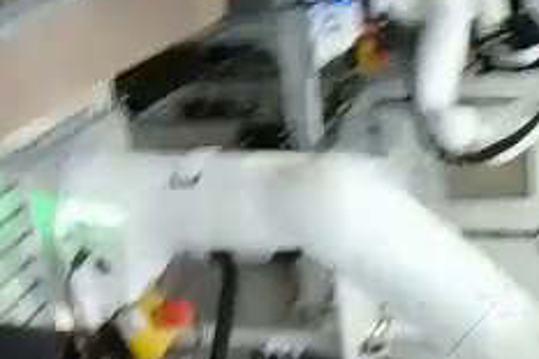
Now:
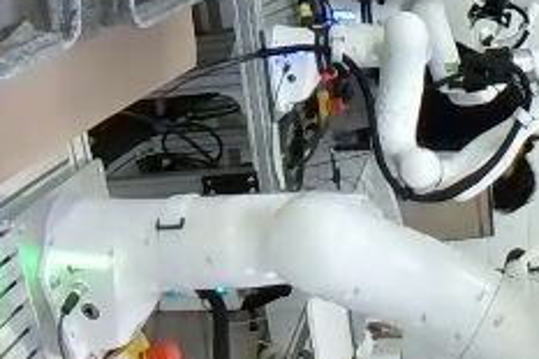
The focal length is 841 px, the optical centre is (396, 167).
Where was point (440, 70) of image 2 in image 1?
[486, 25]
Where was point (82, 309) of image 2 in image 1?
[93, 263]
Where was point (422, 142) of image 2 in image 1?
[460, 100]
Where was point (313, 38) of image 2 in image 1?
out of view
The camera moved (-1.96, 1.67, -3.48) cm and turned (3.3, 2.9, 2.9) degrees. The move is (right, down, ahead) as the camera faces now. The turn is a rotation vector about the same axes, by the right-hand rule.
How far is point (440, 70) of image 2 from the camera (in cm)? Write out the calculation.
Match in image 1: (486, 25)
Lens distortion: small
Without the rotation = (486, 25) rotated by (-3.3, -2.9, -2.9) degrees = (437, 72)
Parallax in x = 437 - 440 = -3 px, too small to triangulate
Depth: about 209.6 cm
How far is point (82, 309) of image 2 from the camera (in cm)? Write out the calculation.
Match in image 1: (93, 263)
Lens distortion: too large to triangulate
Depth: about 94.6 cm
